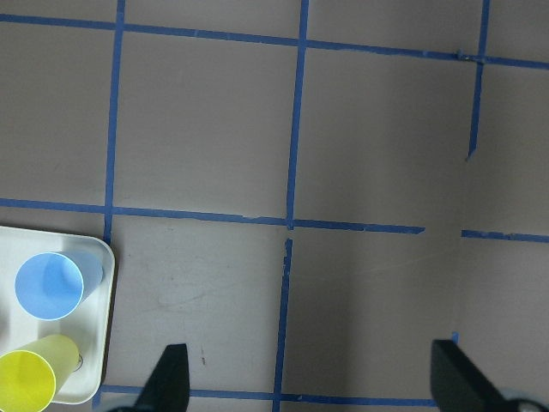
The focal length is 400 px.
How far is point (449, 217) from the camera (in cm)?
54.4
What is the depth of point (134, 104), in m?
0.518
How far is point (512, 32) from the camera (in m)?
0.539
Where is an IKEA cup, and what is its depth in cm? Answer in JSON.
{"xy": [54, 281], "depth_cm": 46.7}
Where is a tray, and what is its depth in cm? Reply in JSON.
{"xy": [87, 324], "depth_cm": 52.3}
